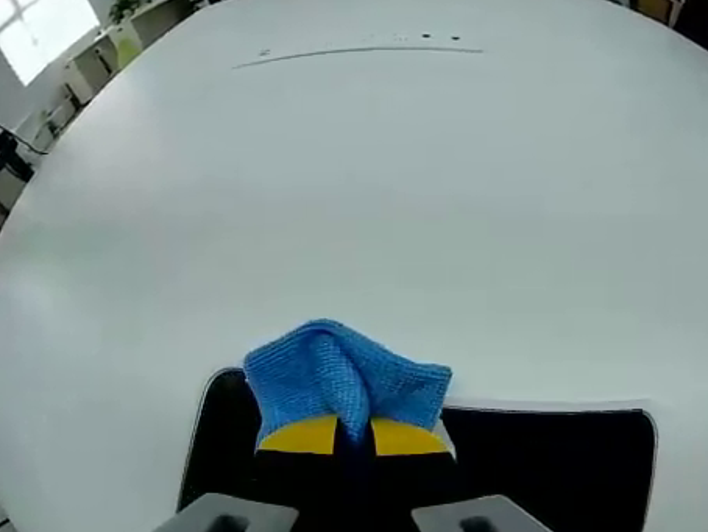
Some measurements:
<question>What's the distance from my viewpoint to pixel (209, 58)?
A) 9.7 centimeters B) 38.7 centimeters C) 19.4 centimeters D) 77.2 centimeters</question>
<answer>B</answer>
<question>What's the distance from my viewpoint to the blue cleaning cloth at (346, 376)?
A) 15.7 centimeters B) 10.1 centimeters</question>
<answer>B</answer>
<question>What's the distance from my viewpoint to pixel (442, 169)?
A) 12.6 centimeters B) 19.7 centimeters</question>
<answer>B</answer>
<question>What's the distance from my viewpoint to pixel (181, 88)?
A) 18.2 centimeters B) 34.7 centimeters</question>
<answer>B</answer>
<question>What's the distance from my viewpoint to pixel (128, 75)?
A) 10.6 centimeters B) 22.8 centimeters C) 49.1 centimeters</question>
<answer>C</answer>
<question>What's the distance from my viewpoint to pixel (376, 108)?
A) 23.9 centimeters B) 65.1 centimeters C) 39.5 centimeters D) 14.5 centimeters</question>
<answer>A</answer>
